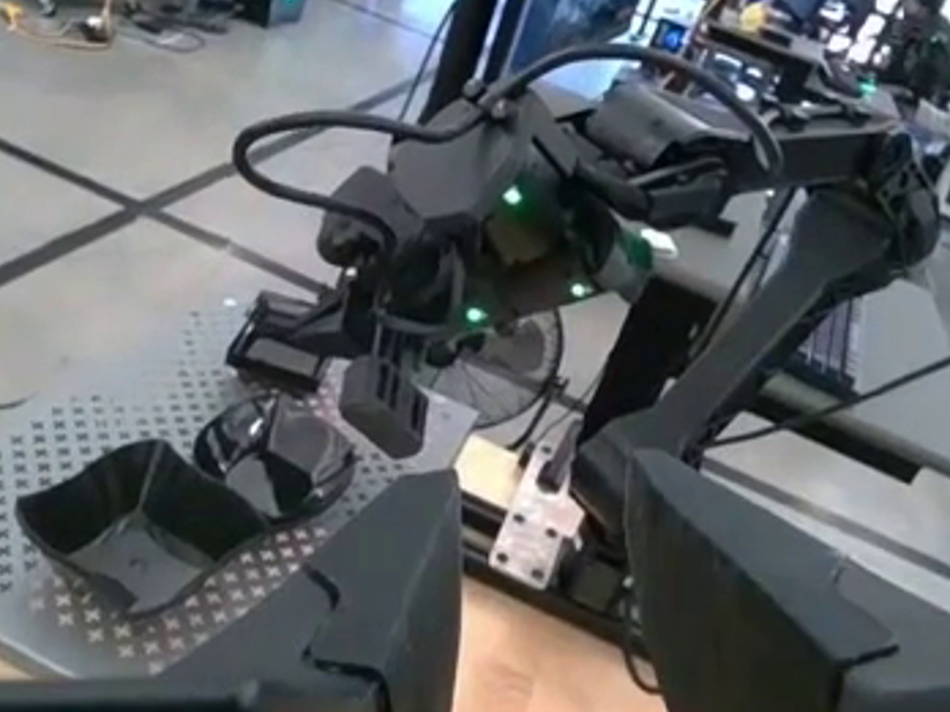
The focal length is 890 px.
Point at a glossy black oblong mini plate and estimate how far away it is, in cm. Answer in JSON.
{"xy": [137, 525], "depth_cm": 44.4}
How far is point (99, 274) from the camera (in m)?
2.450
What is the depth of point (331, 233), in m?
0.450
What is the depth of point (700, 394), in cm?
63.8
